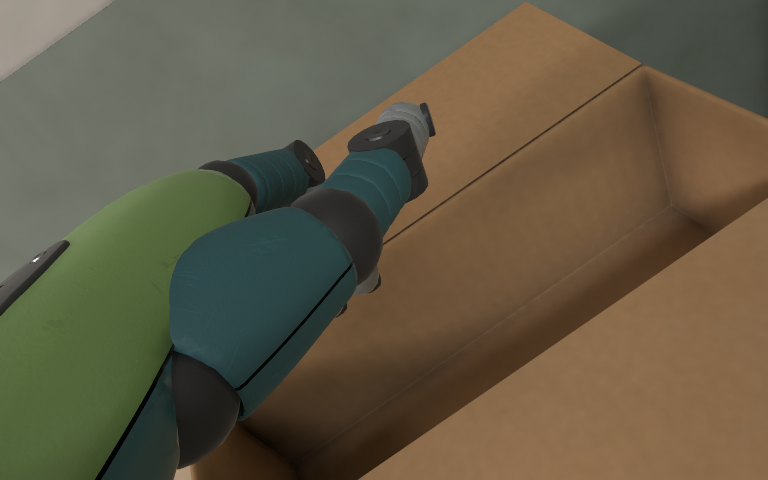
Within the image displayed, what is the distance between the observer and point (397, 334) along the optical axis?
0.352 metres

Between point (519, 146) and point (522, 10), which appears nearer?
point (519, 146)

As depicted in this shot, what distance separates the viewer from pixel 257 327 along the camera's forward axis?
0.326 feet

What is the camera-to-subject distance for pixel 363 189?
13.0cm

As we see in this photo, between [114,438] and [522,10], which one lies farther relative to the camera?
[522,10]

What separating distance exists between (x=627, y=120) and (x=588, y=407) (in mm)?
183

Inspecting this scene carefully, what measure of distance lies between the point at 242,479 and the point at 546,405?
0.574 feet

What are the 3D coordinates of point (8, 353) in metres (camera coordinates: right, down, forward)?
(-0.049, 0.015, 0.079)

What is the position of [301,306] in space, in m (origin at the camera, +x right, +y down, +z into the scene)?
(-0.015, 0.012, 0.106)

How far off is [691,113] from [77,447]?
306 mm

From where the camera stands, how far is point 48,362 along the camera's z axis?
7.8 cm

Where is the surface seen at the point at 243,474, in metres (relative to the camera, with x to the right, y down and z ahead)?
(-0.074, 0.123, 0.313)

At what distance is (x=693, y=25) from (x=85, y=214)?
0.653m

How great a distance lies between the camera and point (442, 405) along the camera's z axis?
361 millimetres

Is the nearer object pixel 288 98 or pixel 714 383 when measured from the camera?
pixel 714 383

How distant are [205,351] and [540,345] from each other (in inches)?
11.55

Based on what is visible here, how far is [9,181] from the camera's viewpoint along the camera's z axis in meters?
0.489

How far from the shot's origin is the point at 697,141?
0.307 meters

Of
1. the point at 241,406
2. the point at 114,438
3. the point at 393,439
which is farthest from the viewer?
the point at 393,439

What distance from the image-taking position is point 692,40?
26.28 inches

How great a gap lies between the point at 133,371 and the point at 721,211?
33.2cm

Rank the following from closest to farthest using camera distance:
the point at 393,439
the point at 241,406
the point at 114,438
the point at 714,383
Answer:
the point at 114,438, the point at 241,406, the point at 714,383, the point at 393,439

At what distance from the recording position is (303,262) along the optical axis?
4.29 inches
